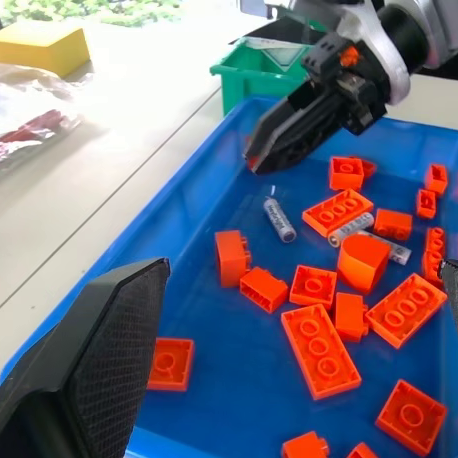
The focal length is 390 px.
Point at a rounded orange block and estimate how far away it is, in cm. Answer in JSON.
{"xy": [363, 257], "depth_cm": 27.5}
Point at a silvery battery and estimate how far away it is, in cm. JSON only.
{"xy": [276, 215], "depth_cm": 32.7}
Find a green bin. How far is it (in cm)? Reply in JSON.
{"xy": [247, 72], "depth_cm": 41.2}
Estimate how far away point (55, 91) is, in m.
0.475
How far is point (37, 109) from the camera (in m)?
0.436
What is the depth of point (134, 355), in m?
0.077
